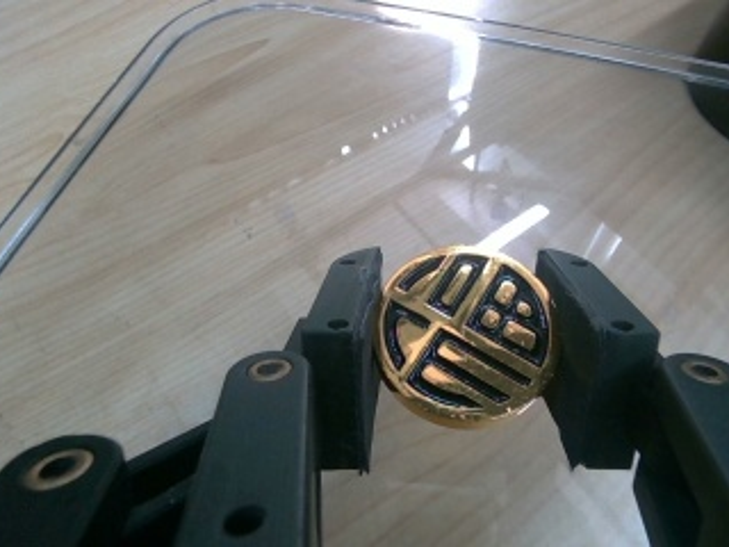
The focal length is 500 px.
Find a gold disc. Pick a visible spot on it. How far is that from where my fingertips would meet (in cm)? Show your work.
Where the fingertips would meet: at (454, 306), depth ≈ 11.4 cm
Gold disc: at (463, 338), depth ≈ 9.0 cm
Forward = object depth - fingertip depth = 9.0 - 11.4 = -2.4 cm
Right of the fingertips ≈ 0.0 cm
Down from the fingertips ≈ 0.4 cm
Straight-line distance = √(forward² + right² + down²) = √((-2.4)² + 0.0² + 0.4²) = 2.4 cm
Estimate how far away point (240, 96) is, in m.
0.214
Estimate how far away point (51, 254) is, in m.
0.177
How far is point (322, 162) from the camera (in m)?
0.198
